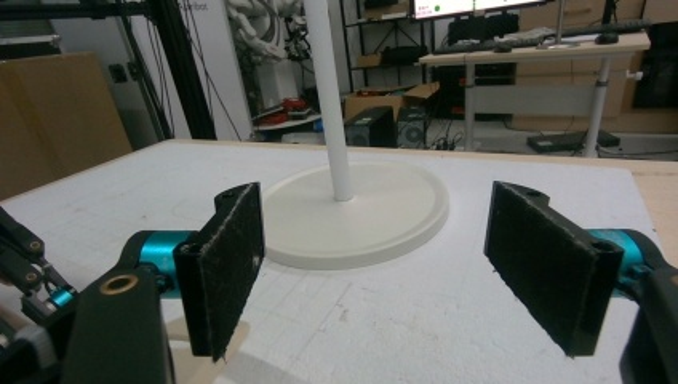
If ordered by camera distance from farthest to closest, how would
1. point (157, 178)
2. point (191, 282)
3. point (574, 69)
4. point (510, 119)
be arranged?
point (510, 119)
point (574, 69)
point (157, 178)
point (191, 282)

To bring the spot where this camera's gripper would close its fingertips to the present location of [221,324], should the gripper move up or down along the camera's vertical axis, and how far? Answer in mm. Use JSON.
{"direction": "down", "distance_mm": 22}

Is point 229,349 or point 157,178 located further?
point 157,178

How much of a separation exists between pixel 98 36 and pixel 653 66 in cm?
314.1

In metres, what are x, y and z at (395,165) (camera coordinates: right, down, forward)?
(0.068, -0.031, 0.421)

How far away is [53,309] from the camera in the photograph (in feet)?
0.742

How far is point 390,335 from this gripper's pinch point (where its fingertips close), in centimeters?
13.1

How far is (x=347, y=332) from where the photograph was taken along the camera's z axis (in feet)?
0.715

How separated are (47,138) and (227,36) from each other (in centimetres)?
135.8

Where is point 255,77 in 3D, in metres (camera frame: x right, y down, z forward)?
(-0.791, -1.070, 3.268)

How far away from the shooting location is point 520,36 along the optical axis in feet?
5.179

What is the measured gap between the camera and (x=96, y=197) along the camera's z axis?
1.639 feet

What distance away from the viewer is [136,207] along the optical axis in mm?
447

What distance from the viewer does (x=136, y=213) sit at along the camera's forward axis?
16.89 inches

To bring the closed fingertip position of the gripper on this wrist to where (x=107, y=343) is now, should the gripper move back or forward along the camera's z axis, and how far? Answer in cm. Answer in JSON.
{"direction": "back", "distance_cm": 6.4}

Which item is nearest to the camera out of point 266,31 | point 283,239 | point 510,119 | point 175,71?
point 283,239

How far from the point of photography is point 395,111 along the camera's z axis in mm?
2540

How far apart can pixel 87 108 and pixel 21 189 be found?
1.599 feet

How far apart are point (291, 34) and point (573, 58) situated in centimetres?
254.7

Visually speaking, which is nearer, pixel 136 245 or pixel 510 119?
pixel 136 245

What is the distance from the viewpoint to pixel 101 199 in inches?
19.39

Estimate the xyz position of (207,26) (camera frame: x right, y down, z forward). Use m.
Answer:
(-0.897, -1.120, 2.348)

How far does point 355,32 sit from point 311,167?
328.4 cm

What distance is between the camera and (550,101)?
5.645 ft

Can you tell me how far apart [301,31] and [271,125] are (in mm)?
914

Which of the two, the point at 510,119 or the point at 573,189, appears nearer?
the point at 573,189

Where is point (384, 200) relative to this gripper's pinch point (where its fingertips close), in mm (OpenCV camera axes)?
(36, 3, 233)
